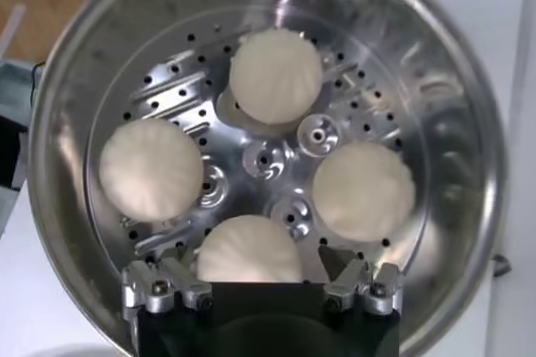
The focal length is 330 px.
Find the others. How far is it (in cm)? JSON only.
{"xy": [277, 73], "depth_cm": 24.7}
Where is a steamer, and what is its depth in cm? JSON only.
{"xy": [57, 118], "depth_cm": 21.2}
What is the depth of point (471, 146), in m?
0.219
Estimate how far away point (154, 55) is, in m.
0.283
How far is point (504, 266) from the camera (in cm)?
40.3
